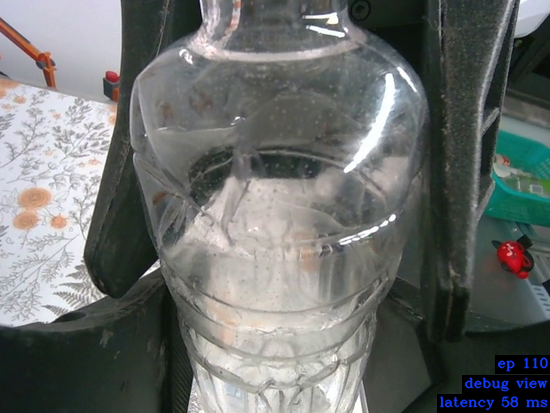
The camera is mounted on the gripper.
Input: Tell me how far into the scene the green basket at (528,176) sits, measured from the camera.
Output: 84.2cm
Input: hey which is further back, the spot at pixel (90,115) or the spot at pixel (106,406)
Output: The spot at pixel (90,115)
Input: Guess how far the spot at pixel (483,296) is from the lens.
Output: 62.7cm
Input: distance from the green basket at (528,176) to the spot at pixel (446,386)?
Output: 99.0cm
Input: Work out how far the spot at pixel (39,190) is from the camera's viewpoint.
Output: 50.1cm
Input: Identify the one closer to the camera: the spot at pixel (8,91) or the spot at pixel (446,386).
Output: The spot at pixel (446,386)
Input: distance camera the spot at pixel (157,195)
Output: 7.5cm
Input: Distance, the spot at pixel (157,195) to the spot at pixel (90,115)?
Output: 66.3cm
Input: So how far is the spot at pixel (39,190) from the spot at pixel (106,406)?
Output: 54.3cm
